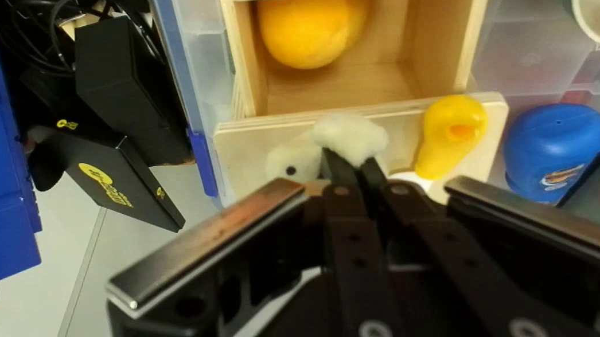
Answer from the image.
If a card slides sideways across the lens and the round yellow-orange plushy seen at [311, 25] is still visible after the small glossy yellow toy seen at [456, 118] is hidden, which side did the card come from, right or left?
Right
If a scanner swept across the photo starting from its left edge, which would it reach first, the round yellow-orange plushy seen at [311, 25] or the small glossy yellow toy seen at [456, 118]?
The round yellow-orange plushy
